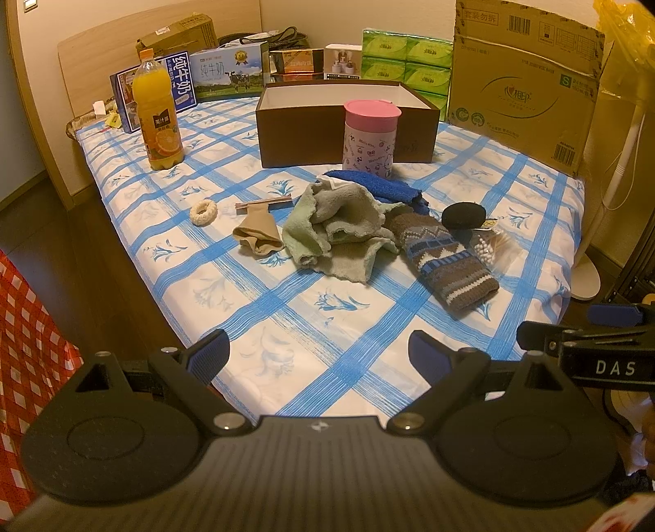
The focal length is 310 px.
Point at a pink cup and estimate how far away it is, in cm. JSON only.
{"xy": [371, 120], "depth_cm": 41.1}
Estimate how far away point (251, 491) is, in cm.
4.0
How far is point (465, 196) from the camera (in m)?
0.477
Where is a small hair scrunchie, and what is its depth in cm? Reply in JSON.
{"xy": [203, 213], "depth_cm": 42.9}
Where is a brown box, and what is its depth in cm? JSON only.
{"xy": [192, 34], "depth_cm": 119.5}
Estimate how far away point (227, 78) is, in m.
0.922
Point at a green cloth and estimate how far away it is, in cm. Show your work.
Position in the image: (333, 233)
Endpoints: (330, 275), (356, 184)
Size in pixels = √((356 − 330)² + (275 − 184)²) = 95 px
True size ≈ 10.9 cm
Distance = focal length × true size / size in pixels = 310 × 10.9 / 95 = 35.6 cm
